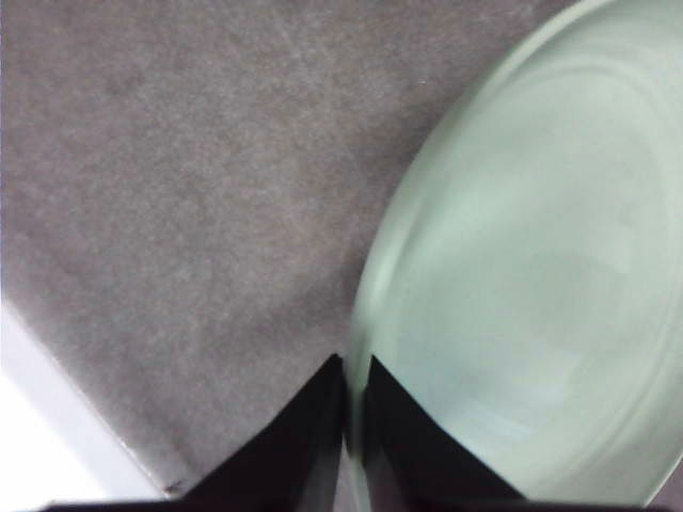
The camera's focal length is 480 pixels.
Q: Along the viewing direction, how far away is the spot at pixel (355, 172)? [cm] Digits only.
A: 19.8
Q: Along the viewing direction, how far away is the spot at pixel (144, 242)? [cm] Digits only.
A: 18.9
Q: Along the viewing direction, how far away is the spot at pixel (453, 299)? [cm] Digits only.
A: 14.6
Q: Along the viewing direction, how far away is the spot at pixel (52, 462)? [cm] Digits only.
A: 19.7
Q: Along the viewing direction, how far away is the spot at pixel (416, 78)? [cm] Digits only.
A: 19.6
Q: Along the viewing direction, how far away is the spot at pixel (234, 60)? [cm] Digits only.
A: 18.4
